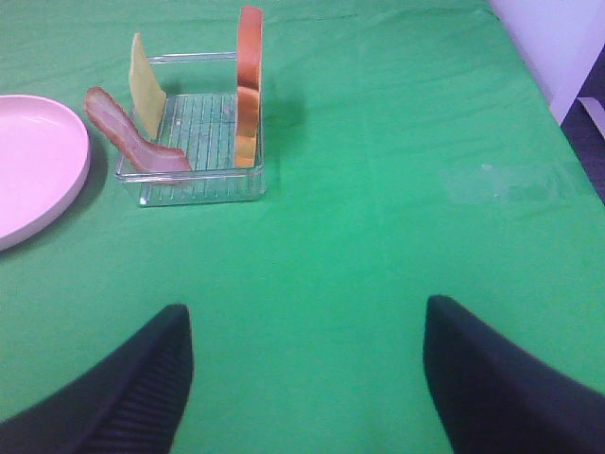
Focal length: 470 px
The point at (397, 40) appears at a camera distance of 0.63 meters.
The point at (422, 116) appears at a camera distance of 0.54 meters.
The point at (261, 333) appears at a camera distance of 0.37 meters.
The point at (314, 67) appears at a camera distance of 0.60 meters.
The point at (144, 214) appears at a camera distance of 0.45 meters.
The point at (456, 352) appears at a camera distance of 0.10 meters.
